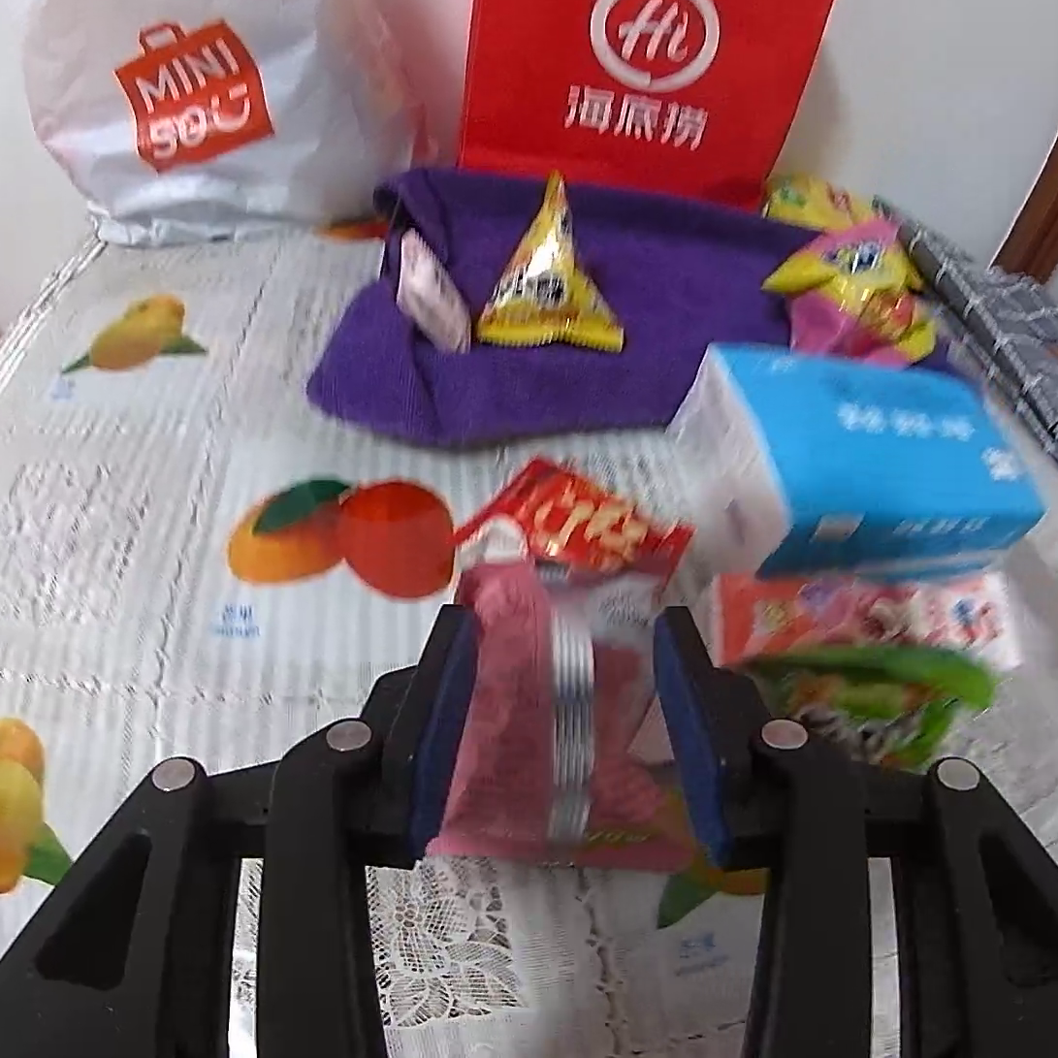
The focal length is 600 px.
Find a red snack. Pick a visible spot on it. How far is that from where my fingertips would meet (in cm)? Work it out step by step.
Where the fingertips would meet: at (563, 626), depth ≈ 13.1 cm
Red snack: at (576, 526), depth ≈ 19.5 cm
Forward = object depth − fingertip depth = 19.5 − 13.1 = 6.4 cm
Right of the fingertips ≈ 0.4 cm
Down from the fingertips ≈ -1.7 cm
Straight-line distance = √(forward² + right² + down²) = √(6.4² + 0.4² + (-1.7)²) = 6.6 cm
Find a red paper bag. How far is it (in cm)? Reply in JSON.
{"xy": [652, 9], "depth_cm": 28.5}
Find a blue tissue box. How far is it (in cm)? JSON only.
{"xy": [818, 464], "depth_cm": 18.2}
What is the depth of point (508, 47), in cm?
29.8
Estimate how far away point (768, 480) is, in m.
0.181
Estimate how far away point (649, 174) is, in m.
0.372
